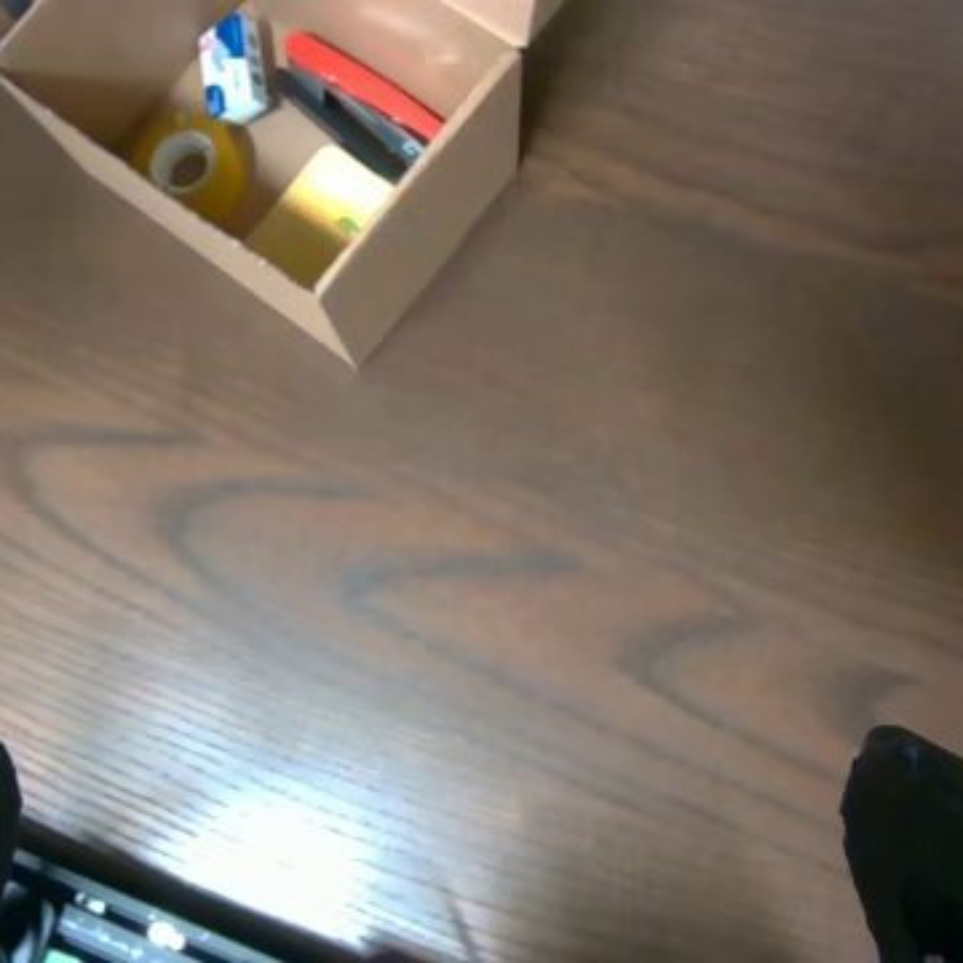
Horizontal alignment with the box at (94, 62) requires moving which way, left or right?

left

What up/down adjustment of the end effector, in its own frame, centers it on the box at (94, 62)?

3.2 inches up

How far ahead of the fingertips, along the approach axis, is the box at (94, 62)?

approximately 16.1 inches

